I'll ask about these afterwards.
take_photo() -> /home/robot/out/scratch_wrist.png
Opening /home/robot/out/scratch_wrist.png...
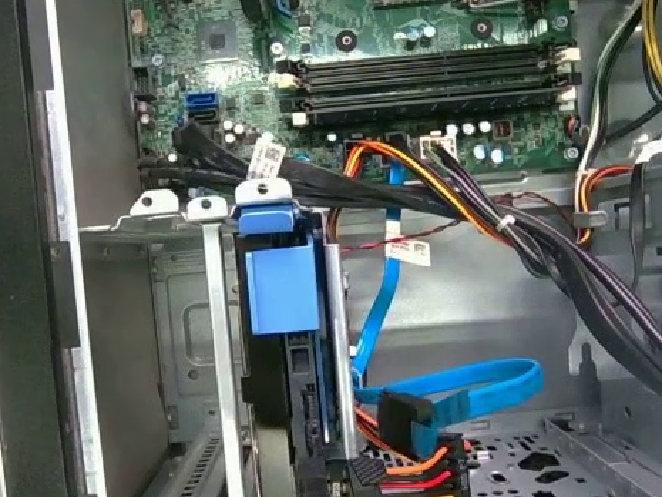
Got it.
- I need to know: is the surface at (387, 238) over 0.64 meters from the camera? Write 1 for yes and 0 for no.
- 0
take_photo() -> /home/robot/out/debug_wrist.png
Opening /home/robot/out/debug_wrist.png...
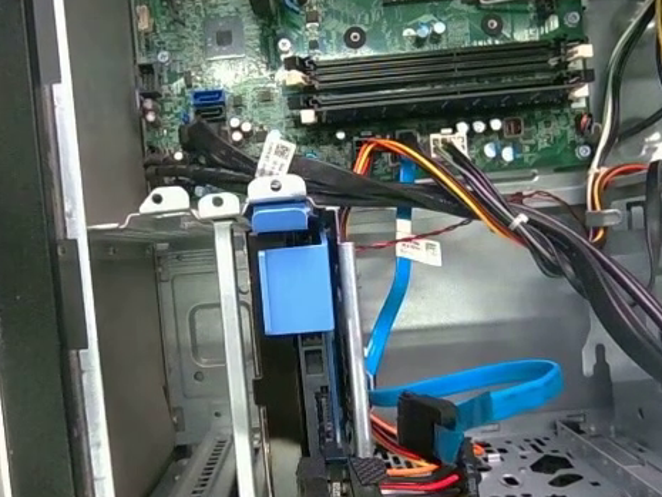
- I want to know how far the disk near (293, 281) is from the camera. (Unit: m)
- 0.171 meters
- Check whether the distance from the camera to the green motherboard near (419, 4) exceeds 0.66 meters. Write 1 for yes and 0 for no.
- 0
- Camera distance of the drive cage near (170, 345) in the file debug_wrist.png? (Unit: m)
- 0.322 meters
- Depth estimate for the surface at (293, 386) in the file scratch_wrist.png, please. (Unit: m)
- 0.180 meters
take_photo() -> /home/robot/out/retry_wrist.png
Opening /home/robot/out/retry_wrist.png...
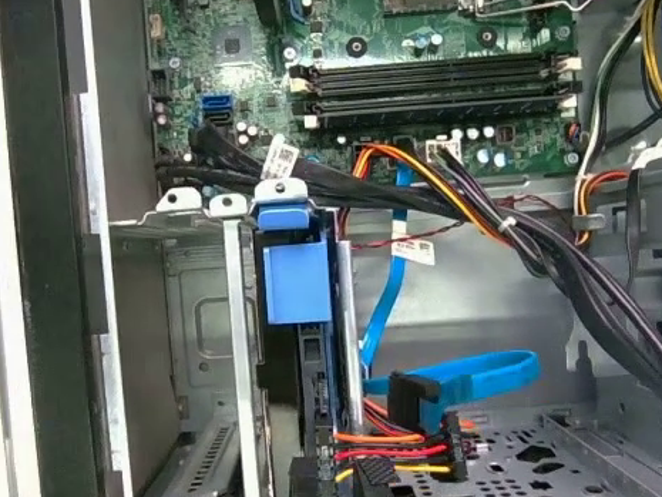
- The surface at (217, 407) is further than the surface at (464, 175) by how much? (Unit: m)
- 0.055 meters
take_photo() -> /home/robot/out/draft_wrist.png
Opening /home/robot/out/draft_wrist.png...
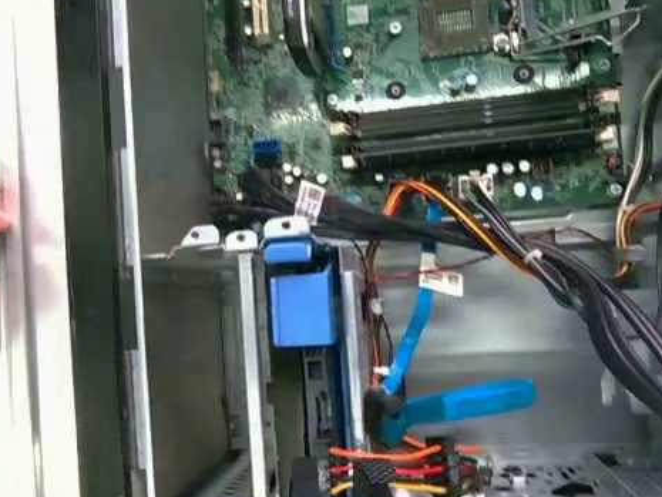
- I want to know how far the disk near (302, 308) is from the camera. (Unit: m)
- 0.210 meters
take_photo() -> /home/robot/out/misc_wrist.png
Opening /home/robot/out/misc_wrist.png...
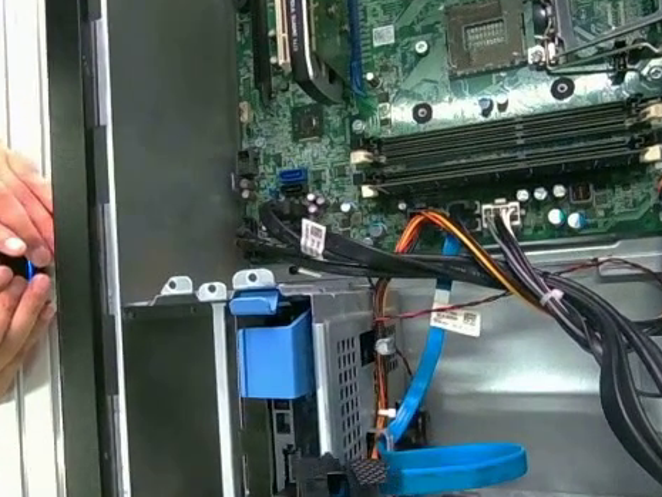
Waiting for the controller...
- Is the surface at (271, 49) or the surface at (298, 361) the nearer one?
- the surface at (298, 361)
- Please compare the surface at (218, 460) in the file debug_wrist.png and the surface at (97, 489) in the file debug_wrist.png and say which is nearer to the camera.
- the surface at (97, 489) in the file debug_wrist.png
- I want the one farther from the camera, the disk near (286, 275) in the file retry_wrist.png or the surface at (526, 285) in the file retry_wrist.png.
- the surface at (526, 285) in the file retry_wrist.png
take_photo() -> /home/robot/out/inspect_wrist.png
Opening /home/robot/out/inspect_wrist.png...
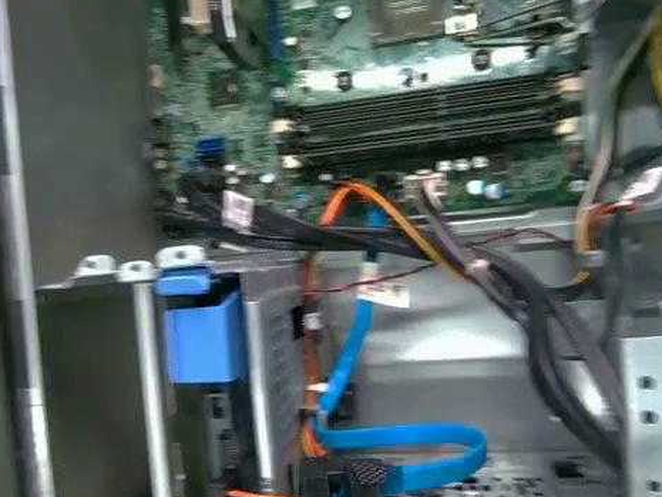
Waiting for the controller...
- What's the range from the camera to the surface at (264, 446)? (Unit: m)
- 0.201 meters
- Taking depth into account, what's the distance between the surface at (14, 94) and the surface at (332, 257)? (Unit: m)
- 0.159 meters
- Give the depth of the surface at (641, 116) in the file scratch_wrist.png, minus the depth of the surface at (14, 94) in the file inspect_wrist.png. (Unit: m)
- 0.134 meters
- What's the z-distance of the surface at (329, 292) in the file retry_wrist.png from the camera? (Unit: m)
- 0.192 meters
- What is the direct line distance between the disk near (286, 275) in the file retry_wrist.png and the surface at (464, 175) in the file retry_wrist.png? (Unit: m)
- 0.134 meters
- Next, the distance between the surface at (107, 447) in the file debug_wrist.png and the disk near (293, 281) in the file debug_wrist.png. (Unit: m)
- 0.074 meters
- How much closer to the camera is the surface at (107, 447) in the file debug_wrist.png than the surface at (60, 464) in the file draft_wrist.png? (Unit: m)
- 0.231 meters
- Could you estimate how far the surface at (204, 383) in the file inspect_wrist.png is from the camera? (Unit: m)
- 0.198 meters
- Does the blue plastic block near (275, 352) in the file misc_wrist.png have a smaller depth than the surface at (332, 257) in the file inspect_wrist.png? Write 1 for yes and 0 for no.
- 1
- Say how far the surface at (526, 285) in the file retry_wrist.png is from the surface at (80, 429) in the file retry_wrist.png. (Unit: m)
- 0.270 meters
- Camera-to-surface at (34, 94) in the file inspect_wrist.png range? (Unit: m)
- 0.215 meters
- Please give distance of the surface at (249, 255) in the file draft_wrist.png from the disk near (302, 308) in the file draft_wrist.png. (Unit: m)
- 0.029 meters
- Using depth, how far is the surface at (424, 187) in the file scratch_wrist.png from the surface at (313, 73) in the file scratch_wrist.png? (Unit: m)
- 0.092 meters
